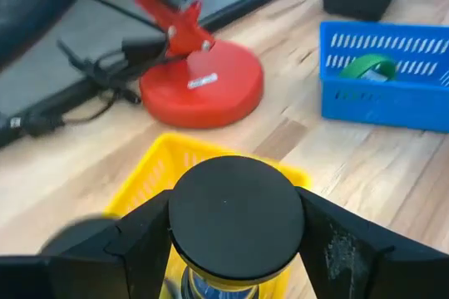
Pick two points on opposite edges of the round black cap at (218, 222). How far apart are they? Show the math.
Real size ~ 4.3 cm
Edges: (170, 222), (303, 222)
Apparent size = 303 - 170 = 133 px
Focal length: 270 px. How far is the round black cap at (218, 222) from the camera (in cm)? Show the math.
Depth = focal length * real size / apparent size = 270 * 4.3 / 133 = 8.7 cm
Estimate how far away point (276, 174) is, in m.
0.097
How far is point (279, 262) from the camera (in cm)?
7.8
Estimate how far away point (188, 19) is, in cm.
26.2
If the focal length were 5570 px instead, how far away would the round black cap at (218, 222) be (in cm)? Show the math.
Depth = focal length * real size / apparent size = 5570 * 4.3 / 133 = 180.1 cm
